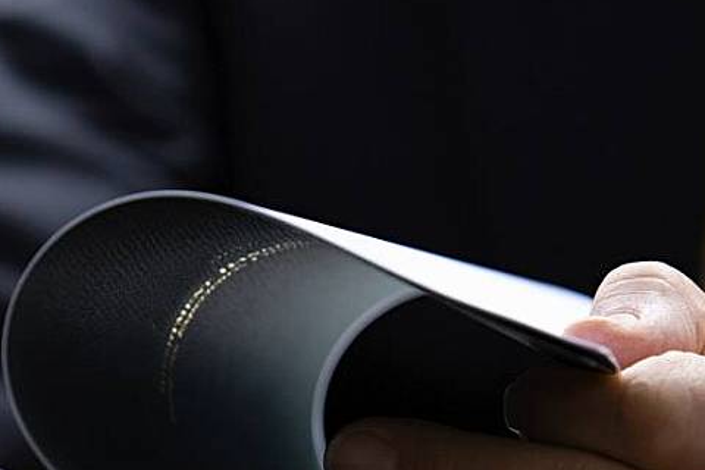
Checking: how far is the open magazine at (96, 389) from the curled page at (251, 359)? Report lengths in centimeters.
Estimated: 4.0 cm.

